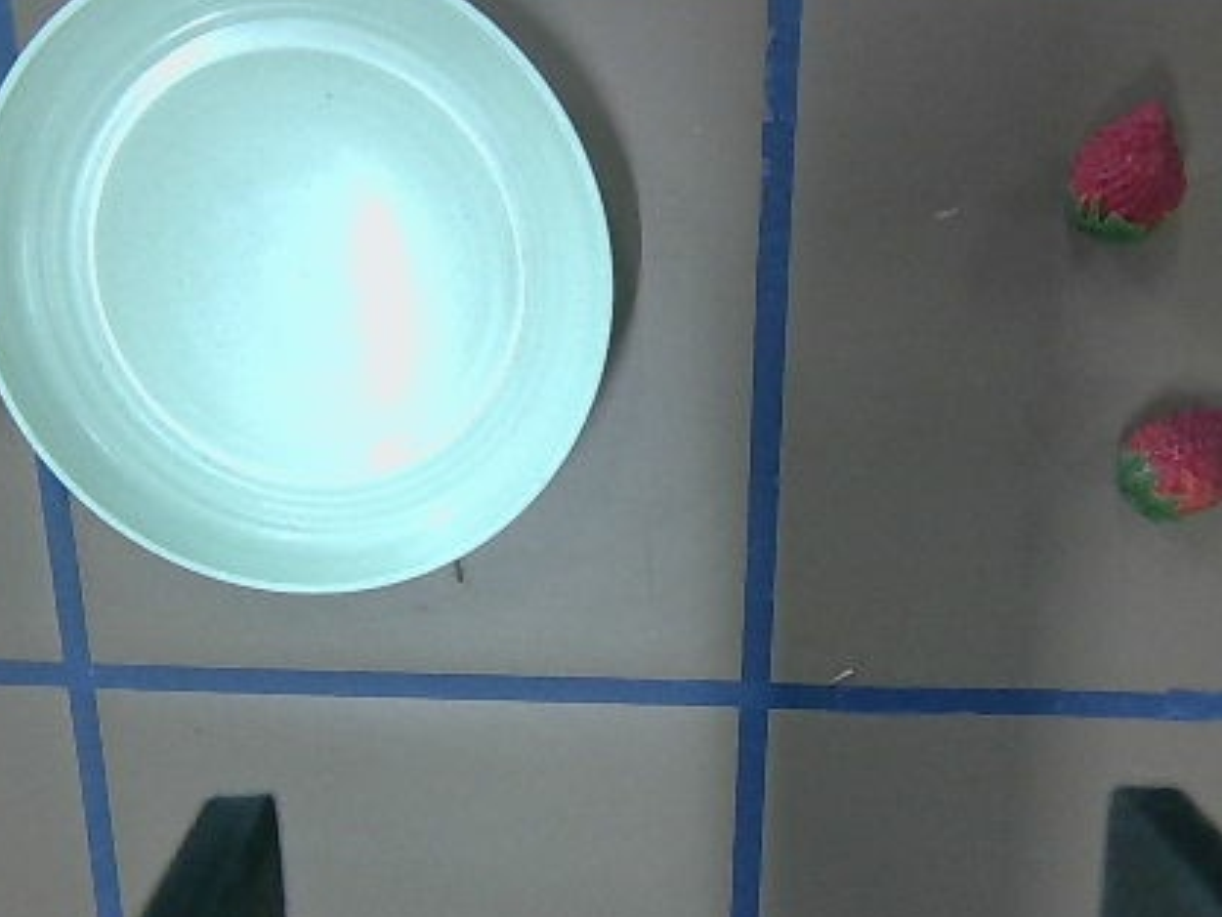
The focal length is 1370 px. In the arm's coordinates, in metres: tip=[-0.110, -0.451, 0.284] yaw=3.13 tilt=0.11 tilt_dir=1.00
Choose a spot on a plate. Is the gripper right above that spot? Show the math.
Plate: at (291, 268)
Spot straight below the gripper: (702, 341)
Gap right in the picture ≈ -0.126 m
Gap up in the picture ≈ 0.025 m
Picture right, in the arm's axes = (cos(yaw), sin(yaw)) = (cos(3.13), sin(3.13)) = (-1.000, 0.012)
Picture up, in the arm's axes = (-sin(yaw), cos(yaw)) = (-0.012, -1.000)
Move = gap right × picture right + gap up × picture up = -0.126 × (-1.000, 0.012) + 0.025 × (-0.012, -1.000) = (0.126, -0.027) m
Goal = tip + move = (-0.110, -0.451) + (0.126, -0.027) = (0.016, -0.478) m
Distance to move = √(0.126² + (-0.027)²) = 0.129 m
Lined up (within 0.02 m)? 0.129 ≥ 0.02, so no
